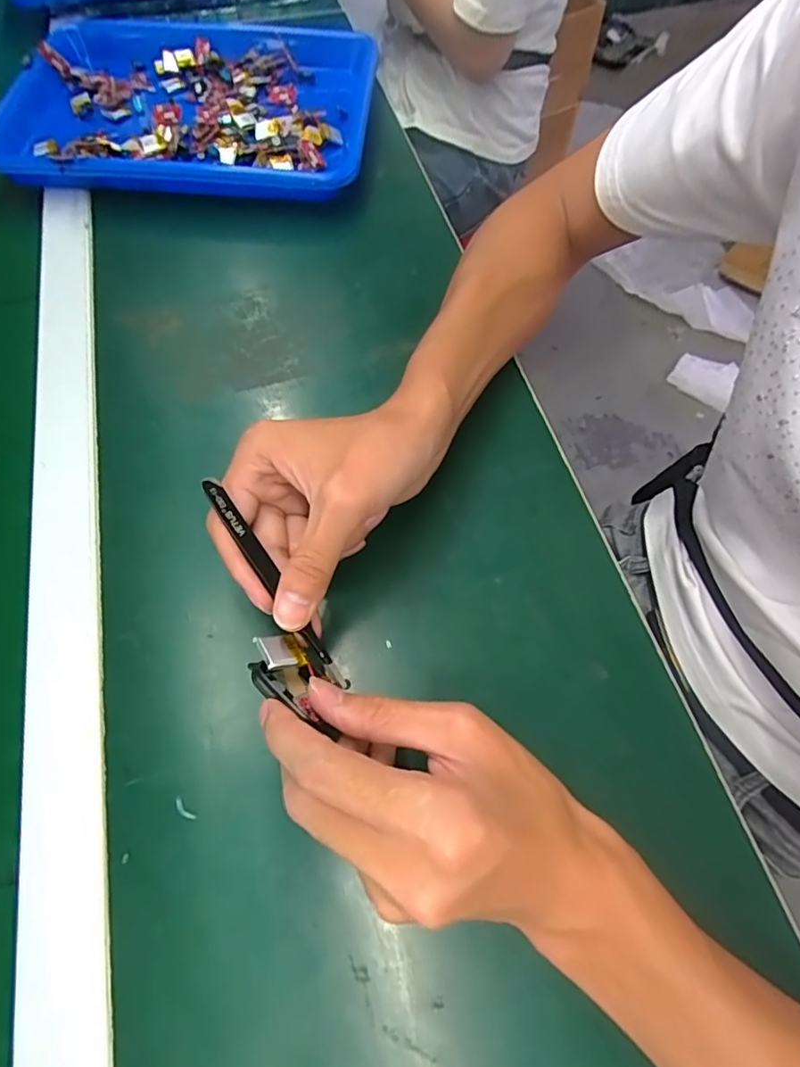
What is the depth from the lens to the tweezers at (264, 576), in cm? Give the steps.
Opposite edges: (206, 480), (327, 663)
Physical size across the line of sight: about 10.5 cm
Size in pixels = sqrt((327 - 206)^2 + (663 - 480)^2) = 219 px
Focal length: about 540 px
Depth = focal length * physical size / size in pixels = 540 * 10.5 / 219 = 25.9 cm
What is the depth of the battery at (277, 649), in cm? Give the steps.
Opposite edges: (254, 639), (307, 664)
Physical size across the line of sight: about 2.7 cm
Size in pixels = sqrt((307 - 254)^2 + (664 - 639)^2) = 59 px
Depth = focal length * physical size / size in pixels = 540 * 2.7 / 59 = 24.7 cm
